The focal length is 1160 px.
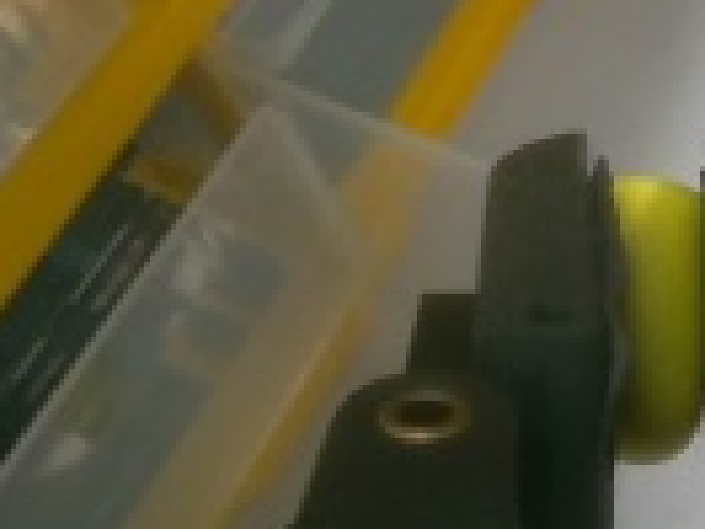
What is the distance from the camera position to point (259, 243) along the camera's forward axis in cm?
24.4

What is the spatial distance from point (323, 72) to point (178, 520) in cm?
10.4

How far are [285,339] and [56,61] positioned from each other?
0.09m

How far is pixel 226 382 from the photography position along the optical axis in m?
0.26

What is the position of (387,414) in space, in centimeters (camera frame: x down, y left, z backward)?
(0.9, -0.2, -7.1)

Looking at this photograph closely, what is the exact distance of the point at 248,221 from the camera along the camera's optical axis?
0.773ft

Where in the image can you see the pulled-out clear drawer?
(205, 323)

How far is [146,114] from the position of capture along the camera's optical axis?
0.24 m

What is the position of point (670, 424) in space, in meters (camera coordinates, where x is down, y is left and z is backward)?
(0.012, -0.024, -0.088)

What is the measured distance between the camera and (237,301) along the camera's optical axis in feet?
0.82

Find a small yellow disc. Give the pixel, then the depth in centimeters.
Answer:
[659, 317], 8.8 centimeters

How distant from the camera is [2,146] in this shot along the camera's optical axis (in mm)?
200

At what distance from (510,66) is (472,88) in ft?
0.06

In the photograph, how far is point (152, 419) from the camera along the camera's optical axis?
244mm

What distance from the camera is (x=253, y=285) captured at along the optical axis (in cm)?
25.2
